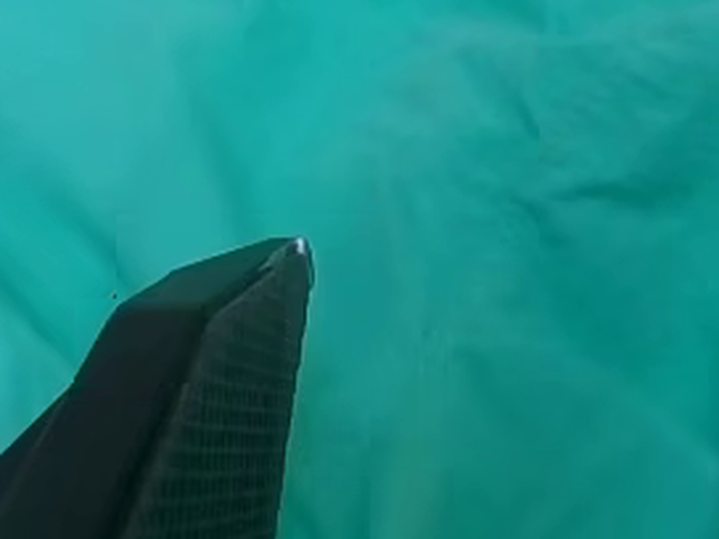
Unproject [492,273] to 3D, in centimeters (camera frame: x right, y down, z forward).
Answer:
(2.0, 0.0, 15.8)

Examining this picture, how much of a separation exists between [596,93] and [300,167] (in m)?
0.055

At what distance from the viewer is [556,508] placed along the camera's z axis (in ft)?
0.465

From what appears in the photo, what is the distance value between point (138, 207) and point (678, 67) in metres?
0.099

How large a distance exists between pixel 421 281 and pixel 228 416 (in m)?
0.080

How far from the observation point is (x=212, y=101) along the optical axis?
0.660 feet

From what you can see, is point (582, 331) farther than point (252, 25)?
No

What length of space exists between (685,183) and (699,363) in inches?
1.11

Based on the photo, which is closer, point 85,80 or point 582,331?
point 582,331

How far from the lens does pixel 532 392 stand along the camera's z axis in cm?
14.9

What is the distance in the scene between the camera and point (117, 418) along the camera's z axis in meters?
0.073

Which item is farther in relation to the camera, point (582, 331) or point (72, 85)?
point (72, 85)

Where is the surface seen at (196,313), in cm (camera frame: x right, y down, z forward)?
(-1.2, 0.3, 8.3)

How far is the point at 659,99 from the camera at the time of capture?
15.9 centimetres

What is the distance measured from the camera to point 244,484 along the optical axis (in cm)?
8.8

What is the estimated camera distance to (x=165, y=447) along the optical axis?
7.2 centimetres

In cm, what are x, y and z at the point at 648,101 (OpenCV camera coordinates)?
(4.5, -2.7, 16.0)

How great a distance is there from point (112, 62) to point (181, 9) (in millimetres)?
17

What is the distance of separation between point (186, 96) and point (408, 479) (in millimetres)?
92

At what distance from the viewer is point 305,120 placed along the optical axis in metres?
0.195

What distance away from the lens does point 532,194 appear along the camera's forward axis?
0.524 ft
